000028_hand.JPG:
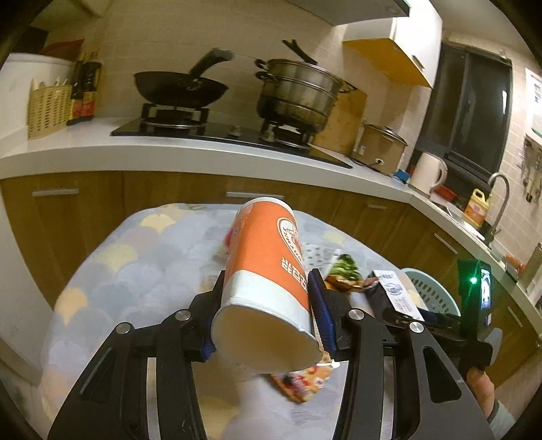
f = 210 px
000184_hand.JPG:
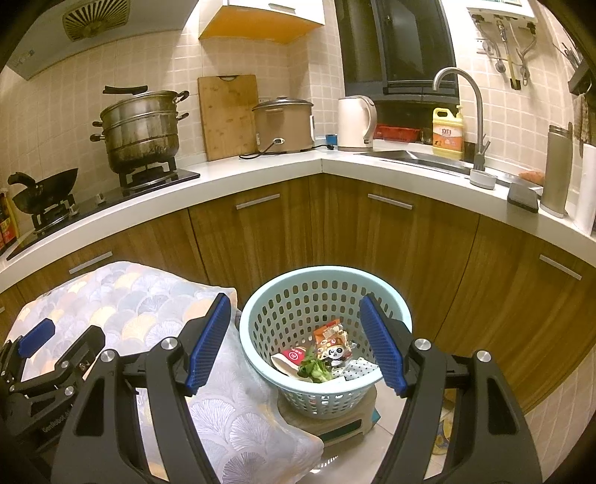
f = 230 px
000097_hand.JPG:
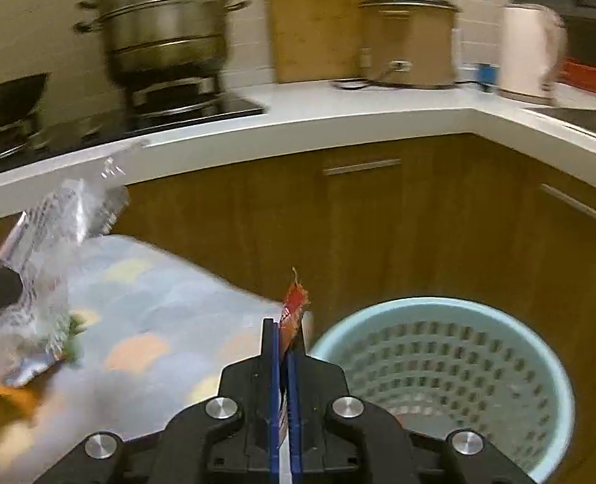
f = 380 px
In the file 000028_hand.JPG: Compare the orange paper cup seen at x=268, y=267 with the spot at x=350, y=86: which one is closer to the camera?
The orange paper cup seen at x=268, y=267
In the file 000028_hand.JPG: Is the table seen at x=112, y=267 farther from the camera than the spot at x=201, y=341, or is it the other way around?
The table seen at x=112, y=267
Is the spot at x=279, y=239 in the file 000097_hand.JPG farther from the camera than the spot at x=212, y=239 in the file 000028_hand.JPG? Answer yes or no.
Yes
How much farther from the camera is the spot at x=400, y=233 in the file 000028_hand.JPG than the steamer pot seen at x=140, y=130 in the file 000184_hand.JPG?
33.4 centimeters
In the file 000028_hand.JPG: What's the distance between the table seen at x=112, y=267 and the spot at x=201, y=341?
21.3 centimeters
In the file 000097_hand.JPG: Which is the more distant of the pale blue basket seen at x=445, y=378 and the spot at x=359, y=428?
The pale blue basket seen at x=445, y=378
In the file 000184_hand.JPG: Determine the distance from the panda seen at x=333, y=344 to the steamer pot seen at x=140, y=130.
77.6 centimeters
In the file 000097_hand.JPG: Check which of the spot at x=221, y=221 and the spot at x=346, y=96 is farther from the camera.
The spot at x=346, y=96
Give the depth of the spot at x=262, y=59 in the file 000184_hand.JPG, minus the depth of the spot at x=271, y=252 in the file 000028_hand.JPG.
86.0 centimeters
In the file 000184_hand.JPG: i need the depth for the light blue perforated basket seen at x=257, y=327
37.3 centimeters
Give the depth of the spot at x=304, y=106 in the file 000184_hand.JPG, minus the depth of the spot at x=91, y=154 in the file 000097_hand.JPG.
33.9 centimeters
